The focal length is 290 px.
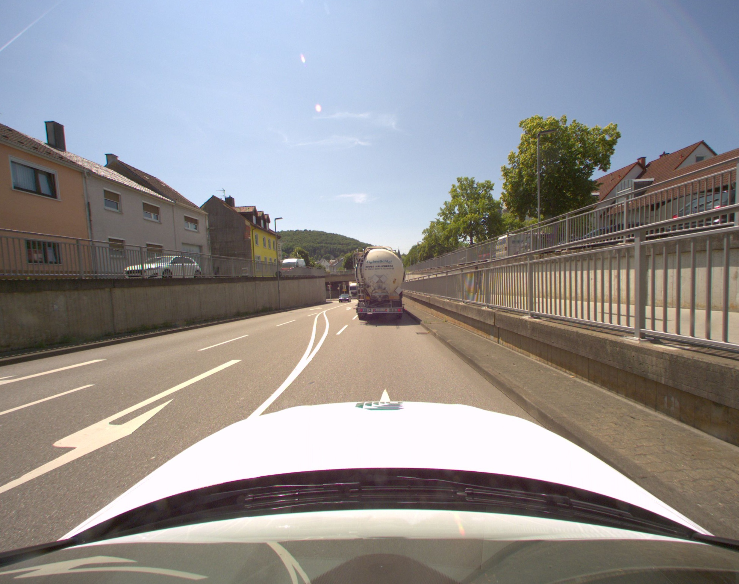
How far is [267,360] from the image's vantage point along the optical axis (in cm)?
679

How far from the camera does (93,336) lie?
387 inches

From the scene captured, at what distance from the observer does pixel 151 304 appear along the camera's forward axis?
1243 centimetres

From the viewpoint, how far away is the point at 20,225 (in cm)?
1404

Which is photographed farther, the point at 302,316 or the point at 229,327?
the point at 302,316

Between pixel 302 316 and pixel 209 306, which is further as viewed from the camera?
pixel 302 316

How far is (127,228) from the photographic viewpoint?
20128 mm

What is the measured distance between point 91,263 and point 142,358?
15.2 meters

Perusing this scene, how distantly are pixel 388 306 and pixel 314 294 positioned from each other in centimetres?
2905

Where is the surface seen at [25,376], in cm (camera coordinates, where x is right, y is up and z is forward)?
(-659, -161, 571)

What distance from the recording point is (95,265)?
1759 cm

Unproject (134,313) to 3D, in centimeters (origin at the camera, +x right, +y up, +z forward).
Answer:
(-918, -82, 1157)

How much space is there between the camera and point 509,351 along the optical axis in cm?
624

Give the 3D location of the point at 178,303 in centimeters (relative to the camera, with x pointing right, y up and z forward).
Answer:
(-909, -54, 1410)

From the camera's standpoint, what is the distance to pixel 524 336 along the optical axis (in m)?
5.94

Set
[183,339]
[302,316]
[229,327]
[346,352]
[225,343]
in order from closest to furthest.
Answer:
[346,352] → [225,343] → [183,339] → [229,327] → [302,316]

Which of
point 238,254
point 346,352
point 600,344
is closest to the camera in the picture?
point 600,344

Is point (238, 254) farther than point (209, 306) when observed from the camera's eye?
Yes

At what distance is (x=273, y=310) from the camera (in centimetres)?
2524

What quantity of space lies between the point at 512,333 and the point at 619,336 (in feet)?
9.99

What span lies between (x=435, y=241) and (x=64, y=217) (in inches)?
1561

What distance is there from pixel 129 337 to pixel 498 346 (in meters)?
11.8

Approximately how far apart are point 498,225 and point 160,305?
1066 inches
